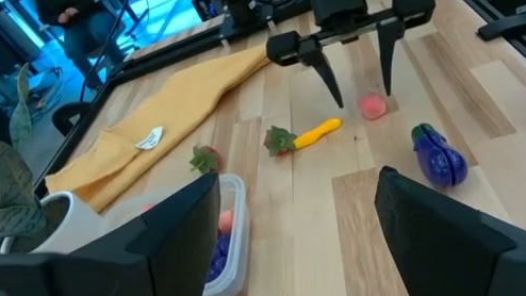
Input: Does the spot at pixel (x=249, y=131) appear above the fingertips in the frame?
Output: Yes.
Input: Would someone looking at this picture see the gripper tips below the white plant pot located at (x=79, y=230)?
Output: No.
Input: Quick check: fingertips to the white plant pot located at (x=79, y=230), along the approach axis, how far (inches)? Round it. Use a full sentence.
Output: Only counting the approach direction, the white plant pot located at (x=79, y=230) is forward of the fingertip plane by 9 in.
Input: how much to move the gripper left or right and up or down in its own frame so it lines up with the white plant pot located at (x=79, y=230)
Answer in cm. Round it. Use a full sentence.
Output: The in-plane displacement from the gripper axis to the white plant pot located at (x=79, y=230) amounts to 22 cm to the left and 18 cm down.
